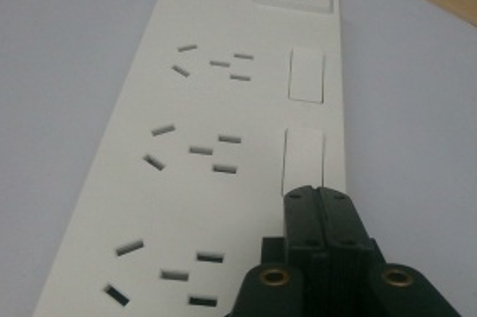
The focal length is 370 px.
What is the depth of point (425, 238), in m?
0.145
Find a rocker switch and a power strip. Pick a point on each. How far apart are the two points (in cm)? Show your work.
Rocker switch: pixel (304, 154), depth ~ 13.0 cm
Power strip: pixel (196, 162), depth ~ 12.3 cm
Difference across the image ~ 3.7 cm
Depth difference = 13.0 - 12.3 = 0.7 cm
Straight-line distance = sqrt(difference across the image**2 + depth difference**2) = sqrt(3.7**2 + 0.7**2) = 3.8 cm
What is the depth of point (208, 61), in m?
0.148
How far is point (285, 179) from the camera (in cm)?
12.4
